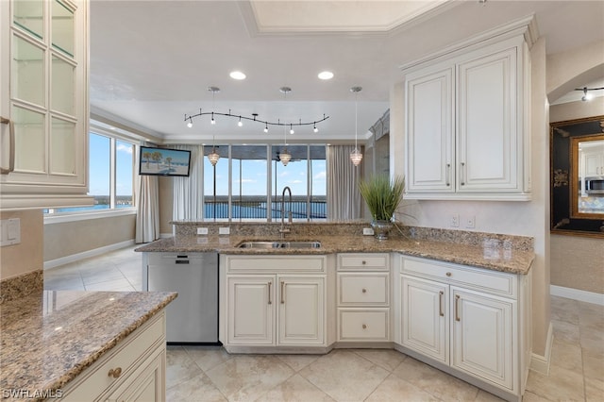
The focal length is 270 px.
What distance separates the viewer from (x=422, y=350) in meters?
2.11

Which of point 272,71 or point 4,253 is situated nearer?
point 4,253

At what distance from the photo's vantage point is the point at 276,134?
6.96 meters

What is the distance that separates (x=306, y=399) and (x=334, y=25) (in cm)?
271

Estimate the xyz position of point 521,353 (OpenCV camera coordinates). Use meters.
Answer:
(1.42, 0.99, 1.73)

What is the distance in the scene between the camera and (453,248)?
2.22m

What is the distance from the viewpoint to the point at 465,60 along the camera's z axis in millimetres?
2137

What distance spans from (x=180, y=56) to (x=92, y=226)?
4786 millimetres

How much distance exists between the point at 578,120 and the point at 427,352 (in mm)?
3448

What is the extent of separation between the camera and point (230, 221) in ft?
10.0

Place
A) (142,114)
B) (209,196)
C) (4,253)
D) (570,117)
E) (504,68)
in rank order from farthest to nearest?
(209,196)
(142,114)
(570,117)
(504,68)
(4,253)

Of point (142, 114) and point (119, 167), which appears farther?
point (119, 167)

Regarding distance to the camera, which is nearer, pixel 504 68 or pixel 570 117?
pixel 504 68

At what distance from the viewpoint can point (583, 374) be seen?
2.05 metres

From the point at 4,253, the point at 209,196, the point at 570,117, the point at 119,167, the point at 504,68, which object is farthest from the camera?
the point at 209,196

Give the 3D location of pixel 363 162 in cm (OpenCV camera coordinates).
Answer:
(171, -106, 739)

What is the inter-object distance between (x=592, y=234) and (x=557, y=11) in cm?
283

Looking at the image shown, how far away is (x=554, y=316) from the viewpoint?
9.71 feet

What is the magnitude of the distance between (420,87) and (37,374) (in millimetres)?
2862

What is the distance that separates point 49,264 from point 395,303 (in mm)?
5628

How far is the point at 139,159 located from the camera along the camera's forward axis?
6590 millimetres

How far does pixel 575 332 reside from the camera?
264cm

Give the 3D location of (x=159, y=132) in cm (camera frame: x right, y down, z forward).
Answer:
(-374, -179, 697)
